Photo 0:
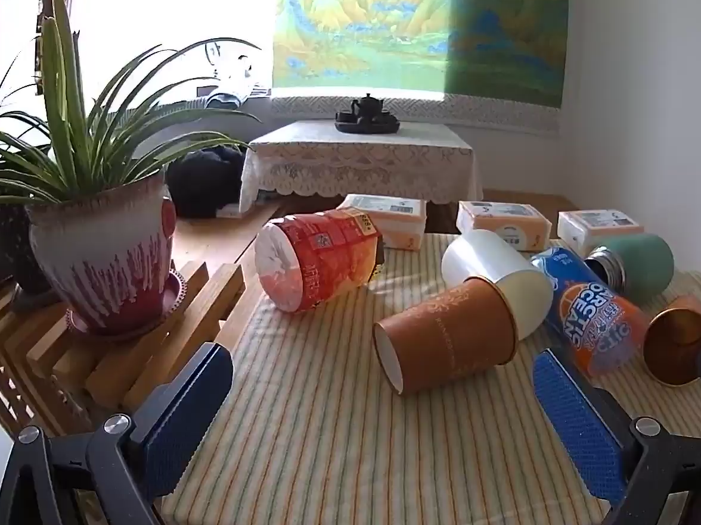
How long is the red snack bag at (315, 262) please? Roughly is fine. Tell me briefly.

Approximately 118 mm.

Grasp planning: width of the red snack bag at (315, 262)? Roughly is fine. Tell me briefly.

Approximately 74 mm.

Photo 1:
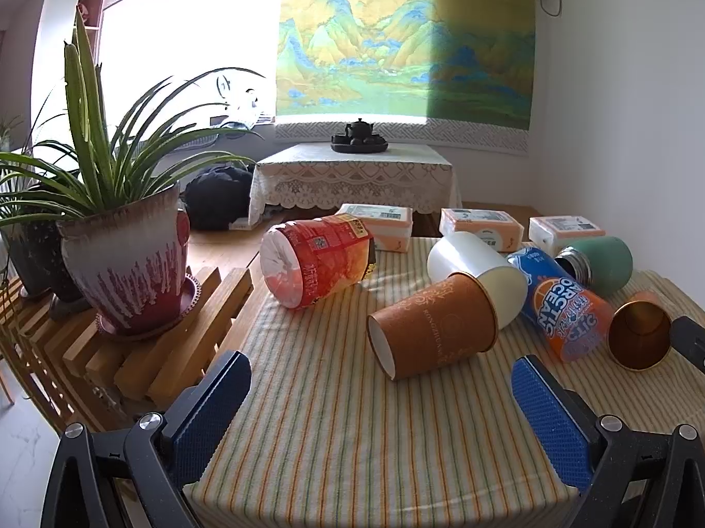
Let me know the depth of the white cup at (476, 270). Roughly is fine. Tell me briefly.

Estimated at 268 mm.

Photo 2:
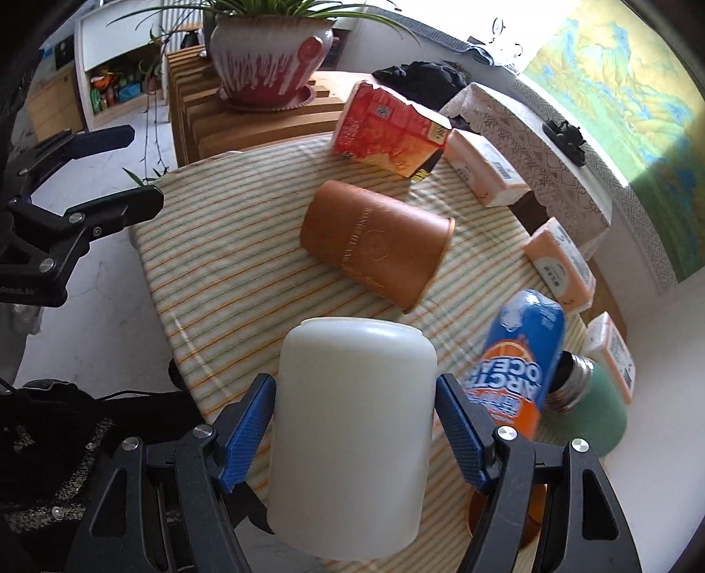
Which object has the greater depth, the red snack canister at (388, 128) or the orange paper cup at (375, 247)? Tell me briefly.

The red snack canister, I'd say.

